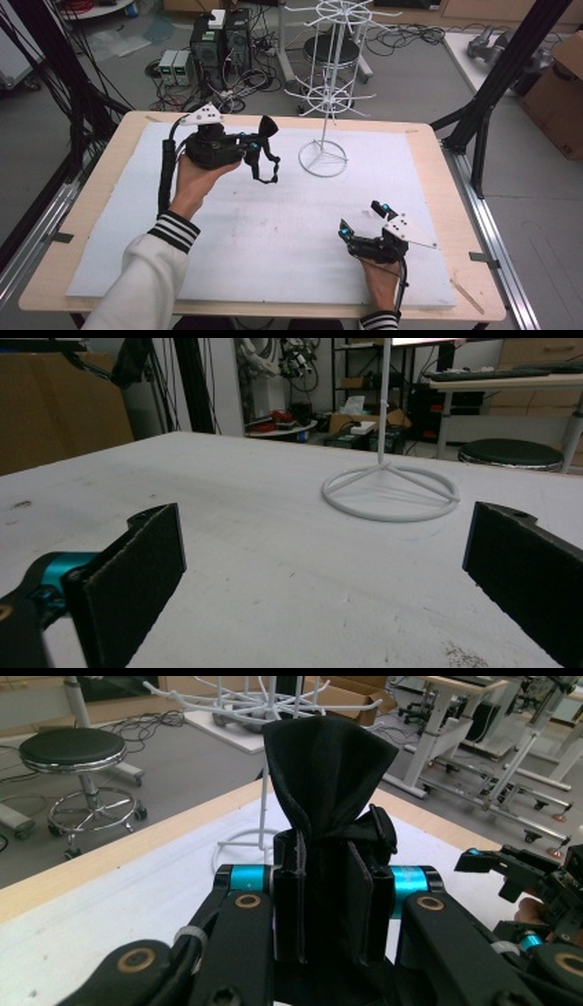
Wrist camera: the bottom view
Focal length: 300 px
viewer distance to the fabric at pixel (328, 765):
8.8 centimetres
camera range to the spot at (546, 885):
29.1 centimetres
measured distance the fabric at pixel (328, 765) to the spot at (311, 878):
3.4 centimetres
farther object (the spot at (221, 973) | the spot at (146, 712)):
the spot at (146, 712)
